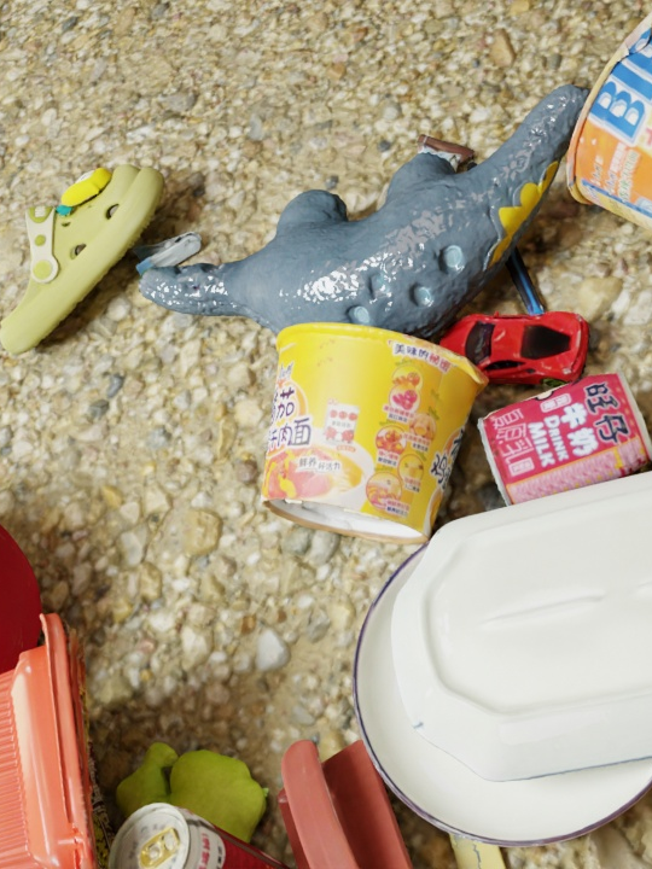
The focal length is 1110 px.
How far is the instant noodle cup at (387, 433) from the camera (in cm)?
69.8
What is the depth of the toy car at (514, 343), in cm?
74.1
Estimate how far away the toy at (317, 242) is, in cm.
77.5
